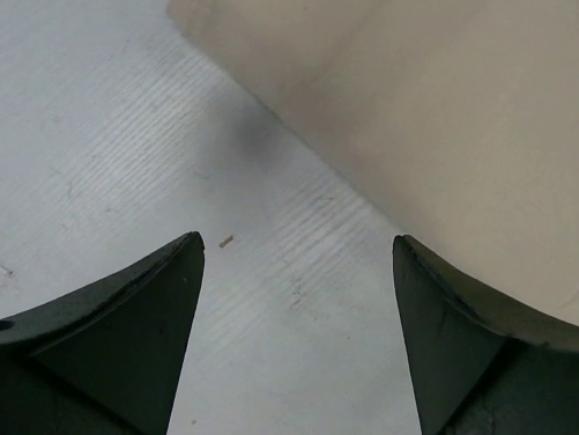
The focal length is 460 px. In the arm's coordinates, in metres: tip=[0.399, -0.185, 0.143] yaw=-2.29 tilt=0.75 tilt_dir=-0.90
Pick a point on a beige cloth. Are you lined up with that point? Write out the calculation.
Beige cloth: at (480, 61)
Going straight down, the gripper lands at: (274, 188)
Gap right in the picture: about 0.120 m
Gap up in the picture: about 0.074 m
Picture right, in the arm's axes = (cos(yaw), sin(yaw)) = (cos(-2.29), sin(-2.29)) = (-0.659, -0.752)
Picture up, in the arm's axes = (-sin(yaw), cos(yaw)) = (0.752, -0.659)
Move = gap right * picture right + gap up * picture up = 0.120 * (-0.659, -0.752) + 0.074 * (0.752, -0.659) = (-0.023, -0.139) m
Target = tip + move = (0.399, -0.185) + (-0.023, -0.139) = (0.376, -0.324) m
Length of the move = sqrt((-0.023)^2 + (-0.139)^2) = 0.141 m
Lined up (within 0.02 m)? 0.141 >= 0.02, so no
